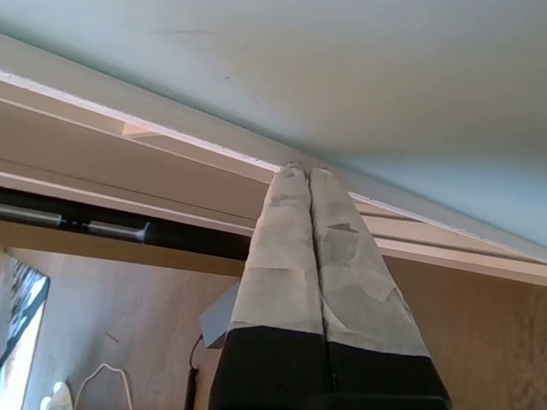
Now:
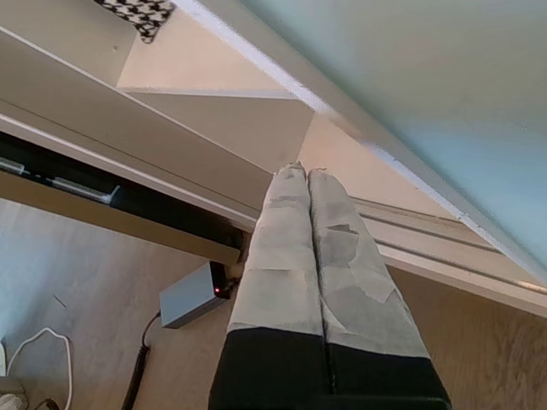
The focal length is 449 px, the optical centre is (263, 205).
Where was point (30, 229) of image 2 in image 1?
[77, 273]
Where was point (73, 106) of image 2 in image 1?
[90, 159]
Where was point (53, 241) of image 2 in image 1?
[98, 281]
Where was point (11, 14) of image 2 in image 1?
[24, 89]
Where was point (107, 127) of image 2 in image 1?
[123, 173]
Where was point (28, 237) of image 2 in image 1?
[76, 280]
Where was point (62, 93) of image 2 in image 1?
[78, 149]
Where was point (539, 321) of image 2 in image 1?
out of view
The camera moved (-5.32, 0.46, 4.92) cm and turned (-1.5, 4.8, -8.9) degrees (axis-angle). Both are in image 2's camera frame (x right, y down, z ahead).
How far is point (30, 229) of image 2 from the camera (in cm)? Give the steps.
Same point in image 1: (77, 273)
Lens distortion: small
Corrected for the turn = (77, 273) rotated by (1.5, -4.8, 8.9) degrees = (24, 230)
Shift in x = 24 - 30 = -6 px, too small to triangulate
Depth by eye ≈ 214.7 cm
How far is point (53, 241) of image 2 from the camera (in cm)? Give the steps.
Same point in image 1: (98, 281)
Lens distortion: small
Corrected for the turn = (98, 281) rotated by (1.5, -4.8, 8.9) degrees = (45, 241)
Shift in x = 45 - 53 = -8 px, too small to triangulate
Depth by eye ≈ 194.5 cm
